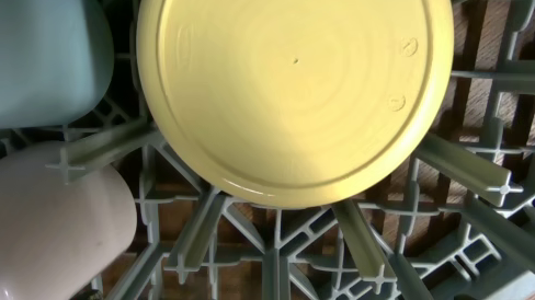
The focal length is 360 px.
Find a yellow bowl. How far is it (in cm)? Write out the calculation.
Position in the image: (294, 71)
Opposite edges: (146, 96), (442, 96)
Size in the image = 442 - 146 = 296 px
Real size: about 9.4 cm
Depth = focal length * real size / size in the image = 360 * 9.4 / 296 = 11.4 cm
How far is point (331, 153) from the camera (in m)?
0.116
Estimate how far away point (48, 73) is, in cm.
13.1
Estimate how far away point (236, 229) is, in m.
0.216
